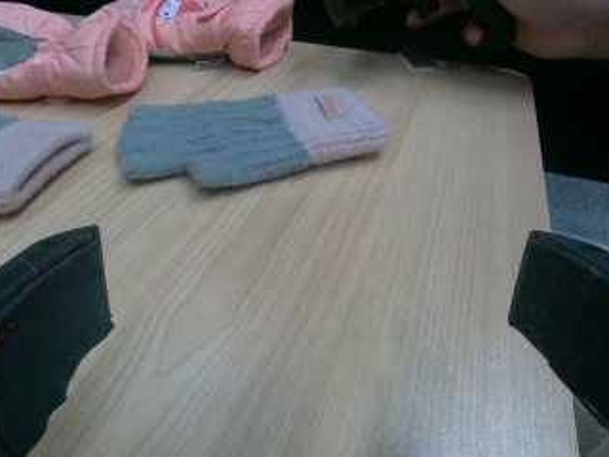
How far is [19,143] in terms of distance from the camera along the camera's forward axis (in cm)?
21.7

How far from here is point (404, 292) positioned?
6.77 inches

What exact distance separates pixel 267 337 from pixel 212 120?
0.158 meters

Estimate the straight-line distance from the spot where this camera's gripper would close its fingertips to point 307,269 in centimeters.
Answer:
6.6

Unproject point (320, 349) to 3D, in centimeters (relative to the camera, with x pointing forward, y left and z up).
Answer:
(14.8, -0.5, -4.3)

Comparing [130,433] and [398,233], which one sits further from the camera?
[398,233]

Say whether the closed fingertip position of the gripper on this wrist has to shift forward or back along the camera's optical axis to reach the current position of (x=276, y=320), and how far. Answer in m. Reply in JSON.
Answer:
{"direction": "forward", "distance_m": 0.043}

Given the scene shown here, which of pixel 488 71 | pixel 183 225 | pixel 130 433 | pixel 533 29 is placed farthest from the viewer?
pixel 488 71

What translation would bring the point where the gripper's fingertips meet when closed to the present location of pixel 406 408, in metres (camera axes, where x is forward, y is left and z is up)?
(0.020, -0.032, -0.050)

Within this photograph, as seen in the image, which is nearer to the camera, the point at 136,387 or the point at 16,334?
the point at 16,334

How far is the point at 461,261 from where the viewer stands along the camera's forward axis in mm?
188

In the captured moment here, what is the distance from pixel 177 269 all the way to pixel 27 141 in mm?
128

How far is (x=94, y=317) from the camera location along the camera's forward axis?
0.083 metres

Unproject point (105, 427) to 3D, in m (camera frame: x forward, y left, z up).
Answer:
(0.121, 0.061, -0.061)

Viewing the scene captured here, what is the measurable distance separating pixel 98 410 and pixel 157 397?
1.8 centimetres

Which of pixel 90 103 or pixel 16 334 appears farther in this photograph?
pixel 90 103

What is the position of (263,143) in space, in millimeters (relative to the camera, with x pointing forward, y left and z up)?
(237, 24, 49)

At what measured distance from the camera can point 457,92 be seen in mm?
338

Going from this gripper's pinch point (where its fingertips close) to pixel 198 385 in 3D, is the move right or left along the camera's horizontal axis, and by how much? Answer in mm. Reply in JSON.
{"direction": "left", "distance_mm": 35}

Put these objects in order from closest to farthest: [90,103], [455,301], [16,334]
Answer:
[16,334] → [455,301] → [90,103]

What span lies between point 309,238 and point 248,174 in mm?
53

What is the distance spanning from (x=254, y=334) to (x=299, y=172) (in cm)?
11.3

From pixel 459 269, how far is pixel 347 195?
69mm

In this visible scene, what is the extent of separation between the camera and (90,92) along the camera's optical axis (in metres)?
0.283

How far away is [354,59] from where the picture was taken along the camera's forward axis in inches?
15.40

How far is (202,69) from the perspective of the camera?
35.7 cm

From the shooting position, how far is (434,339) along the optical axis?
0.155m
